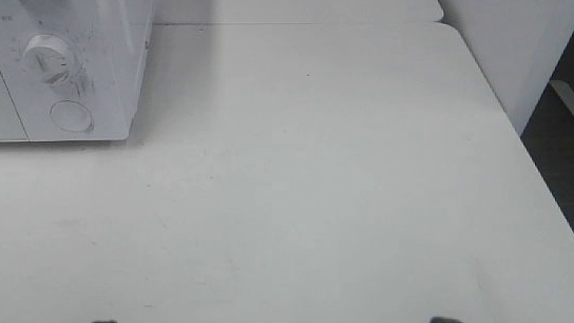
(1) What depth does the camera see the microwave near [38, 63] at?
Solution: 42.7 cm.
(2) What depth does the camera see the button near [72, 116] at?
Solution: 48.7 cm.
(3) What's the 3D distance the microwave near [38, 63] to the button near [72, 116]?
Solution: 6.7 cm.
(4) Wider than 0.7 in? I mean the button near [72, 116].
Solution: Yes.
